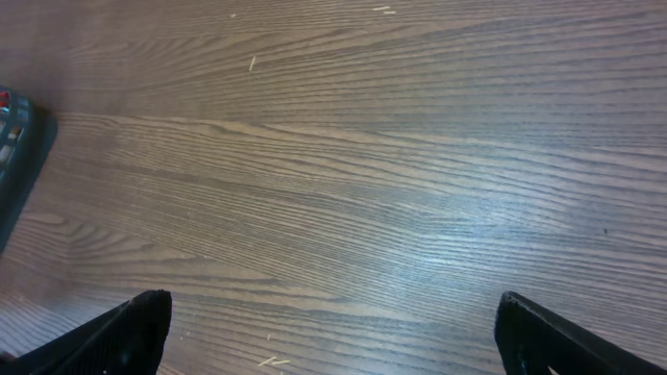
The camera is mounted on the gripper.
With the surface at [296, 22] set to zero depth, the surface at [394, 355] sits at -12.5 cm.
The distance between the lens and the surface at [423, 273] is 29.3 cm.
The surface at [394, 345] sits 28.9 cm from the camera.
